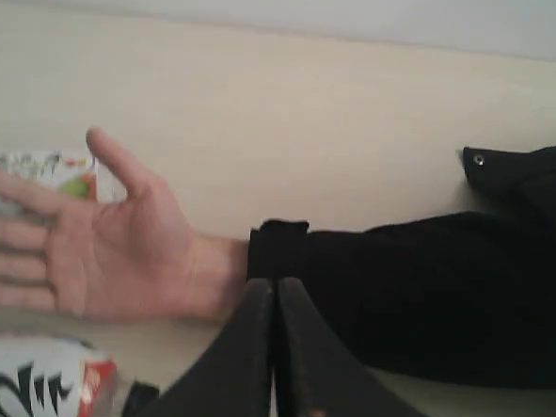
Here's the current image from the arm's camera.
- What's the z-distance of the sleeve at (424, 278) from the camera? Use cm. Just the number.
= 33.7
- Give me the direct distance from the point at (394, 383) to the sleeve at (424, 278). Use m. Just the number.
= 0.106
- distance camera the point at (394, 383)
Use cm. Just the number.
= 38.9
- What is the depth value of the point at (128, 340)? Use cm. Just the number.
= 37.0
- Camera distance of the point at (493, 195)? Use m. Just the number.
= 0.468
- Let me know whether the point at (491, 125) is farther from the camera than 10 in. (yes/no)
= Yes
